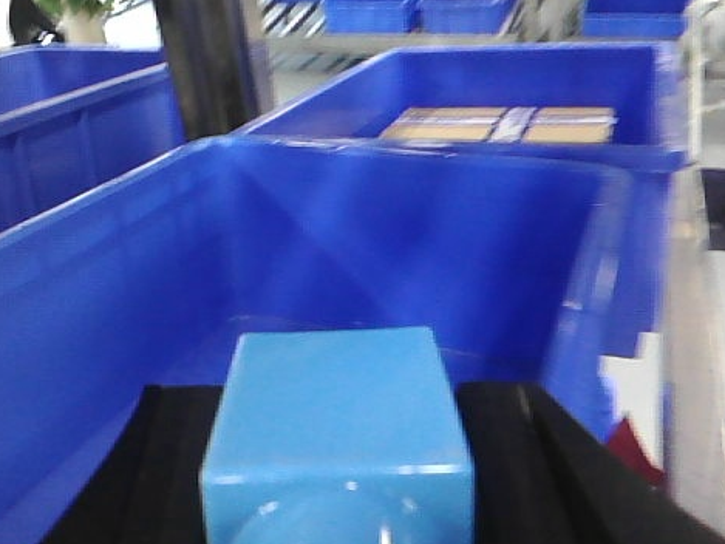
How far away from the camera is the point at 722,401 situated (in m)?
0.52

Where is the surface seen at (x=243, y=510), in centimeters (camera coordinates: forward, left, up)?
(8.6, 1.3, -2.7)

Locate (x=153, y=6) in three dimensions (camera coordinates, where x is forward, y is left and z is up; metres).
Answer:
(0.763, 0.213, 0.271)

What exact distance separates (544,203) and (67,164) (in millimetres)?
498

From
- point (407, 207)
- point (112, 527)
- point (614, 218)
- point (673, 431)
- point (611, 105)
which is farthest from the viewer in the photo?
point (611, 105)

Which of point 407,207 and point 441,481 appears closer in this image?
point 441,481

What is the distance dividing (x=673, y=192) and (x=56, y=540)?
53.7cm

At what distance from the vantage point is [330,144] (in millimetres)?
580

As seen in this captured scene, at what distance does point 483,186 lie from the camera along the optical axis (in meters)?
0.53

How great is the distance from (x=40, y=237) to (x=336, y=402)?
1.258ft

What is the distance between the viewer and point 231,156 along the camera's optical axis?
23.08 inches

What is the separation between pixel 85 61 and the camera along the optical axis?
1053 mm

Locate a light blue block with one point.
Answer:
(336, 469)

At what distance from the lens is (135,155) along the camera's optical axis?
2.853ft

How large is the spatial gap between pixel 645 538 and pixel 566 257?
1.533 ft

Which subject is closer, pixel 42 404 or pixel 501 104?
pixel 42 404

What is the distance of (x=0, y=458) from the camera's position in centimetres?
43.1

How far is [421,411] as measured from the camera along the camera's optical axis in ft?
0.31
